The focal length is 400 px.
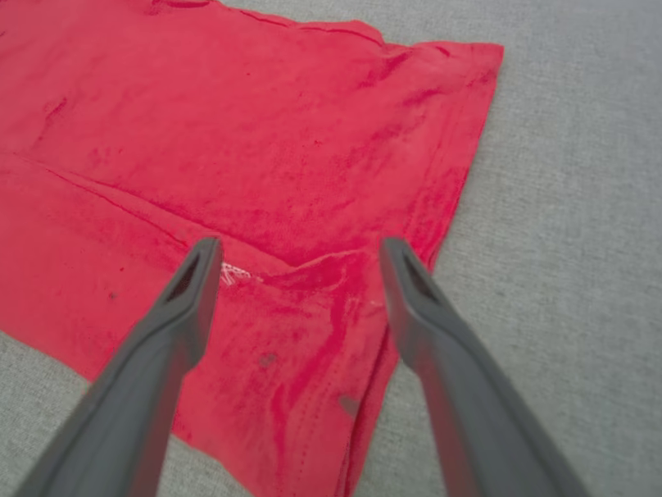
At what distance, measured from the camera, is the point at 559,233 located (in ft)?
0.607

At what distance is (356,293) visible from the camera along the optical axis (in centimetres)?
16.9

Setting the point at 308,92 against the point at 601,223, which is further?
the point at 308,92

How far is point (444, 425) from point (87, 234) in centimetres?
18.2

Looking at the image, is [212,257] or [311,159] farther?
[311,159]

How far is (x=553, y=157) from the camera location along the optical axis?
0.665 feet

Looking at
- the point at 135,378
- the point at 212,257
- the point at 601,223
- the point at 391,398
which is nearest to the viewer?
the point at 135,378

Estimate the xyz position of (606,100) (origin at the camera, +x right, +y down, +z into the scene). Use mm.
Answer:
(149, -80, 221)

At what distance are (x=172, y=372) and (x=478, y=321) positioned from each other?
131mm

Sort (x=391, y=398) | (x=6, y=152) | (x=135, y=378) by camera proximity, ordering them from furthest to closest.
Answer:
1. (x=6, y=152)
2. (x=391, y=398)
3. (x=135, y=378)

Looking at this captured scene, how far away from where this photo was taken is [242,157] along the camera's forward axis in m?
0.204

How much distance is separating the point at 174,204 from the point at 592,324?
19.2cm

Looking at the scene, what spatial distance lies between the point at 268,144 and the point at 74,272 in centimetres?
11.4

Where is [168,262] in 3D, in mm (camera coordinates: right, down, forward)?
(-74, 6, 176)

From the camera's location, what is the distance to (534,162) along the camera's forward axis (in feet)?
0.661

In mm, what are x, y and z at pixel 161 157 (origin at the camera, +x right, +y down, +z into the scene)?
(-92, -49, 206)

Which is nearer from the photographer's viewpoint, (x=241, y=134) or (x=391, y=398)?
(x=391, y=398)

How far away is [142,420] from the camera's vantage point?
0.061m

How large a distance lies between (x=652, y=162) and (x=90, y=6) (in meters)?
0.378

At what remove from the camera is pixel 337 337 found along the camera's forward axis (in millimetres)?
162

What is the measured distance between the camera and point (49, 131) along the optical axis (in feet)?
0.721

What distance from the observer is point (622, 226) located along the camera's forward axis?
187mm

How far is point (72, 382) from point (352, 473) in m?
0.123
